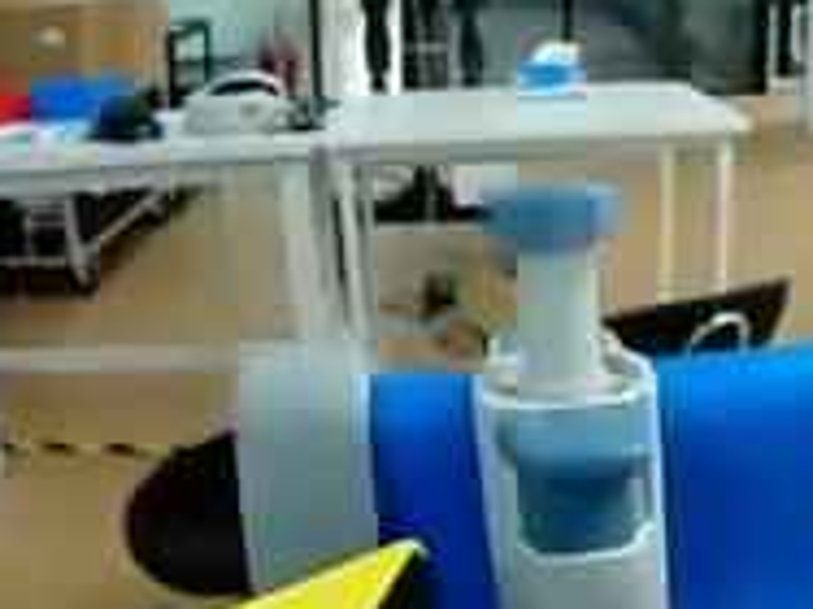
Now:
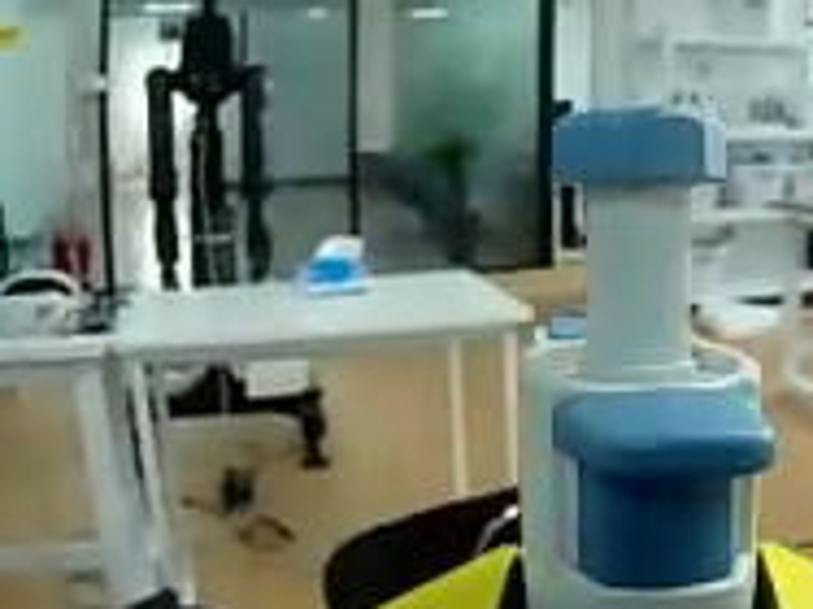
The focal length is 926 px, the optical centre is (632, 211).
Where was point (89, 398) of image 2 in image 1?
[294, 198]
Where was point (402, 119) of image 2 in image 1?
out of view
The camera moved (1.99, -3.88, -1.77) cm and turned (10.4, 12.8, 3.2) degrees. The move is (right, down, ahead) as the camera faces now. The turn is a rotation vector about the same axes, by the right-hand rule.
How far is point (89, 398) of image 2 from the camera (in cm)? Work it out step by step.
In image 1: (294, 198)
Lens distortion: too large to triangulate
Depth ~ 140.5 cm
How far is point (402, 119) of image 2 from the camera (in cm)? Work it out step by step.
In image 1: out of view, so can't triangulate
Depth ~ 564.8 cm
